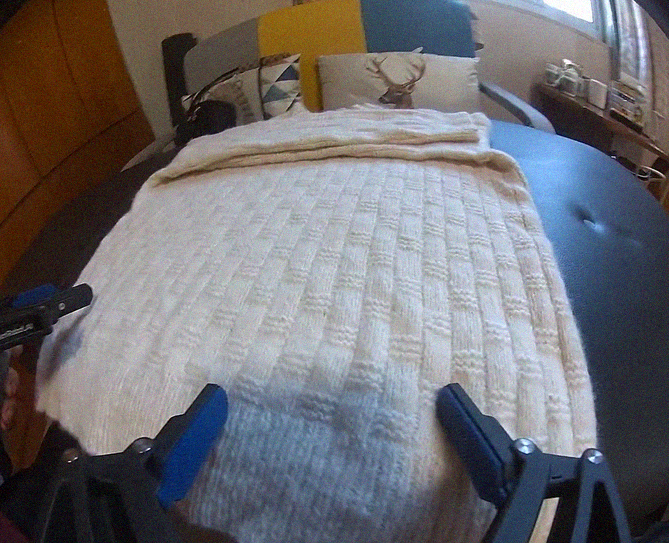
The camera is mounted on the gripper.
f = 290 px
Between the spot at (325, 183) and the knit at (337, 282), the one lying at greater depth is the spot at (325, 183).
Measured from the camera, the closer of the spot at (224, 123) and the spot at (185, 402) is the spot at (185, 402).
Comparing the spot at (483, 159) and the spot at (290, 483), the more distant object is the spot at (483, 159).
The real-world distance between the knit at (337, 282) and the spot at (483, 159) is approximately 198 mm.
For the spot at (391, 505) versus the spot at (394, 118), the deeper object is the spot at (394, 118).
